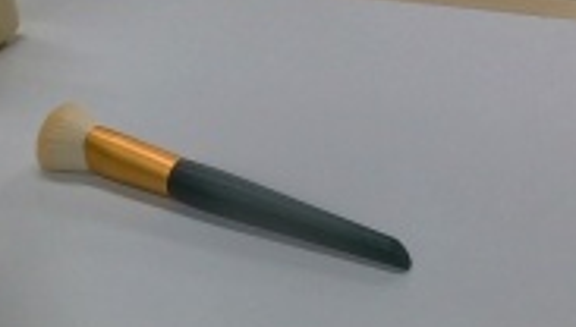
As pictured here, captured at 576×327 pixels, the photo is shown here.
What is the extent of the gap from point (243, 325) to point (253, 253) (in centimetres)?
3.7

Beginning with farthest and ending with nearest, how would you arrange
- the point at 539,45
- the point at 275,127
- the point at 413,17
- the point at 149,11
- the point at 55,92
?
the point at 149,11 > the point at 413,17 > the point at 539,45 > the point at 55,92 > the point at 275,127

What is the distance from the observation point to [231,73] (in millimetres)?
385

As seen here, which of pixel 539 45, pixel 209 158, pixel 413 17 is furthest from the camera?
pixel 413 17

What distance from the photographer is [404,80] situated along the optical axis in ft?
1.208

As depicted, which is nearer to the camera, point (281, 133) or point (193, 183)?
point (193, 183)

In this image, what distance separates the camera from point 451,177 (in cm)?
28.9

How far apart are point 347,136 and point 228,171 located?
2.33 inches

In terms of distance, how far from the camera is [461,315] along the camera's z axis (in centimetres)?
22.2

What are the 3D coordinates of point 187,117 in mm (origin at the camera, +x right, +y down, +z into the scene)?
(-51, -23, 342)

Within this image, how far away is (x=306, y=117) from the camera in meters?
0.337

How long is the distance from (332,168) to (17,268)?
0.135m

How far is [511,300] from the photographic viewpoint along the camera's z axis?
0.748 feet

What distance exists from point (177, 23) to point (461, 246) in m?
0.274

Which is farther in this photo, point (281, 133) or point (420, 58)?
point (420, 58)

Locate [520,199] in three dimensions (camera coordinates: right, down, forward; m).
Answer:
(0.090, 0.014, 0.275)

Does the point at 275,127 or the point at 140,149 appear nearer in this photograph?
the point at 140,149

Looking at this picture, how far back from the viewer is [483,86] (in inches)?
14.07

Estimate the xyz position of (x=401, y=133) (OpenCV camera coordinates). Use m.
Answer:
(0.052, -0.013, 0.322)

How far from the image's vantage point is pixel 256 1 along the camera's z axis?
0.484 metres

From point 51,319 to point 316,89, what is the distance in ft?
0.626

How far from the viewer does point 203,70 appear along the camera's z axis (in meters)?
0.390

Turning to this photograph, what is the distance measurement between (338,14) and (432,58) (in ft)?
0.298
